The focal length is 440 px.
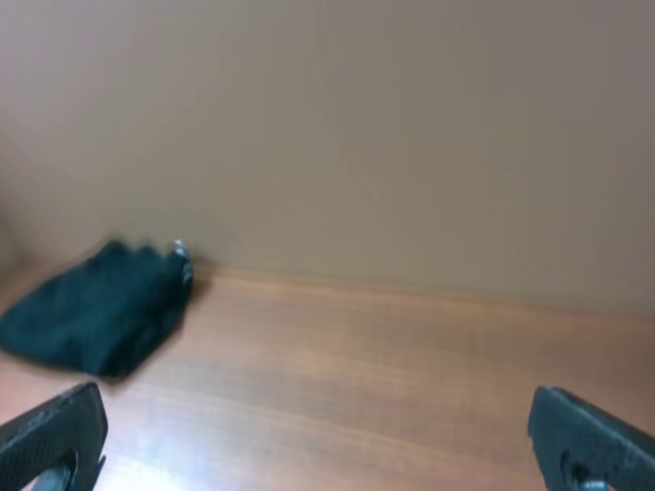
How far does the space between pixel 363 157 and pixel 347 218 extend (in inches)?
3.86

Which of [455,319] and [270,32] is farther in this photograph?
[455,319]

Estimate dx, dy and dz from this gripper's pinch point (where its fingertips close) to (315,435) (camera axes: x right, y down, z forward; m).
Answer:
(-0.012, 0.167, 0.373)

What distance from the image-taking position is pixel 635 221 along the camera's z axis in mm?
472

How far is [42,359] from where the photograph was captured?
2.020ft

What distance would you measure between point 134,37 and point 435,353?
0.551m

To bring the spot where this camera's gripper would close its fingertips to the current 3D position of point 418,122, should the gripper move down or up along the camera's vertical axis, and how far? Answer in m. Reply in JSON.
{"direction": "up", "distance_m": 0.173}

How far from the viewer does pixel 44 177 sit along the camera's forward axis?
80.8 centimetres

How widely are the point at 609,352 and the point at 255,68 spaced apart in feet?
1.712

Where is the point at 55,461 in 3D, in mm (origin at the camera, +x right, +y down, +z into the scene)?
(-48, 38, 77)

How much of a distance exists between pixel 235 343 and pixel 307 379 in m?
0.133

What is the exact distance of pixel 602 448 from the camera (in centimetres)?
7.2

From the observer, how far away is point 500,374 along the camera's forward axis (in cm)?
49.4

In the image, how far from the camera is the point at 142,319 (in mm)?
629

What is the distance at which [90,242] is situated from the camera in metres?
0.872

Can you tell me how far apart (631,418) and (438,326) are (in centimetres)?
22.0

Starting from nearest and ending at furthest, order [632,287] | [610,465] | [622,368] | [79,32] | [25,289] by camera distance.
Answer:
[610,465]
[622,368]
[632,287]
[79,32]
[25,289]

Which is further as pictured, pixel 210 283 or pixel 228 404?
pixel 210 283

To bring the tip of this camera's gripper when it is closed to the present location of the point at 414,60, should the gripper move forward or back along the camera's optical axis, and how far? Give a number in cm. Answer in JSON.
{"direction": "forward", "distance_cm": 36.3}

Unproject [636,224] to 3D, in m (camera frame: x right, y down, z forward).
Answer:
(0.333, -0.023, 0.473)

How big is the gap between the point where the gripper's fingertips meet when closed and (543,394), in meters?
0.046

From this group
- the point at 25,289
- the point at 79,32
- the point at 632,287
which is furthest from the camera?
the point at 25,289

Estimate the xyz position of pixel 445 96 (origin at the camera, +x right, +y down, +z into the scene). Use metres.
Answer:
(0.125, -0.158, 0.468)

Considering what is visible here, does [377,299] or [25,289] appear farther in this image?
[25,289]

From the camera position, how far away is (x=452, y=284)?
610 millimetres

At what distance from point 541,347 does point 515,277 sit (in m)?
0.094

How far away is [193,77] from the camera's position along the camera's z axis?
56.7cm
